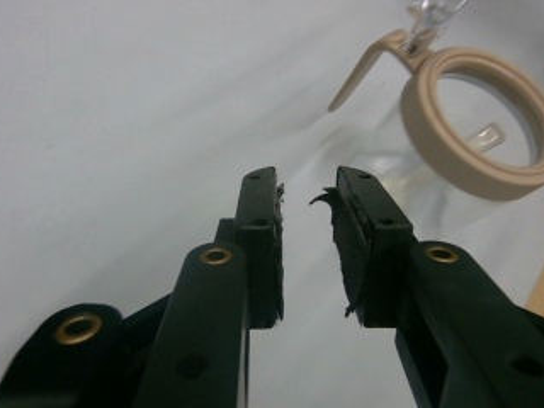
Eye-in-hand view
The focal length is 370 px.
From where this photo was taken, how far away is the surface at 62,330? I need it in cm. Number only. 5.9
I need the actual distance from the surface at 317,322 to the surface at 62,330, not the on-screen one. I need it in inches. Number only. 6.3
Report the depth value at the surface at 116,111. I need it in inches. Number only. 8.9
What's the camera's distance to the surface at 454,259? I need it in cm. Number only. 6.8
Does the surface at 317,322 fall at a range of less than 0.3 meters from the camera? Yep.
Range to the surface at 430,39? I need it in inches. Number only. 6.7
